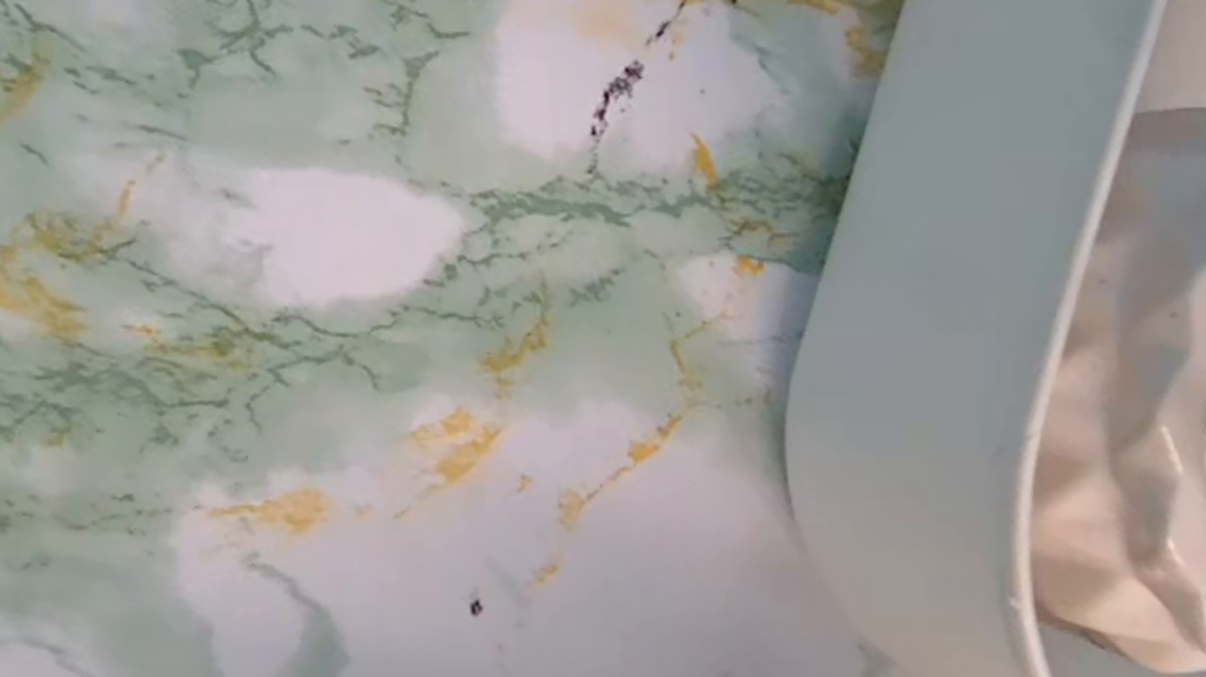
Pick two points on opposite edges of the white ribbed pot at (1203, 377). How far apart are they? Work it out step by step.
True span ≈ 8.3 cm
Edges: (1202, 670), (1204, 111)
Span in pixels = sqrt((1204 - 1202)^2 + (670 - 111)^2) = 559 px
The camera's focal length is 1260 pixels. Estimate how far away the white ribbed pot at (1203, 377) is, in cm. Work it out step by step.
Depth = focal length * true span / span in pixels = 1260 * 8.3 / 559 = 18.7 cm
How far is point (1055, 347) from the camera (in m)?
0.177
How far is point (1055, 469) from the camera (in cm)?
20.1
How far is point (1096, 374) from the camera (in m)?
0.192
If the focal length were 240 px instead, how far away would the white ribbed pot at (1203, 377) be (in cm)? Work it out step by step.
Depth = focal length * true span / span in pixels = 240 * 8.3 / 559 = 3.6 cm
